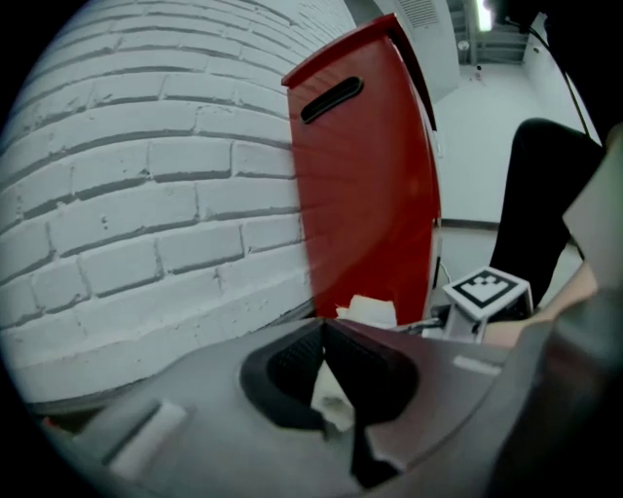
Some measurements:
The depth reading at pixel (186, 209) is 15.7 centimeters.
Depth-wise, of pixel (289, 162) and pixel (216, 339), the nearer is pixel (216, 339).
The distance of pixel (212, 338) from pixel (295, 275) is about 18.7 centimeters.
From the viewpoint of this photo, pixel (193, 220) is 16.6 centimeters away.
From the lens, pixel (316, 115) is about 15.2 centimeters away.
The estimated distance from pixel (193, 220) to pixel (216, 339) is 18.7 centimeters.
